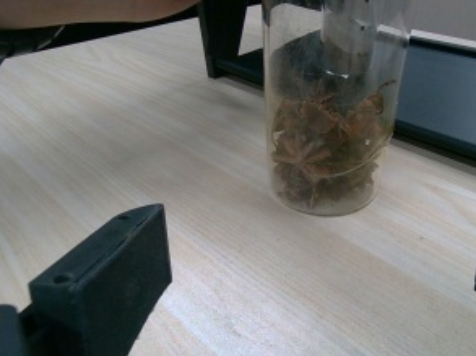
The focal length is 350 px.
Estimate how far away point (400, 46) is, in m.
0.15
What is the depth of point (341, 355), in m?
0.13
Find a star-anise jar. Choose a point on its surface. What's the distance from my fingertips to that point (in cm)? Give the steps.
Where the fingertips would meet: pixel (316, 215), depth: about 11.2 cm
Star-anise jar: pixel (335, 43), depth: about 14.4 cm
Ahead = object depth - fingertip depth = 14.4 - 11.2 = 3.2 cm
Right of the fingertips: about 1.0 cm
Down from the fingertips: about -6.9 cm
Total distance = sqrt(ahead^2 + right^2 + down^2) = sqrt(3.2^2 + 1.0^2 + (-6.9)^2) = 7.7 cm
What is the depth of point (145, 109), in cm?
28.6
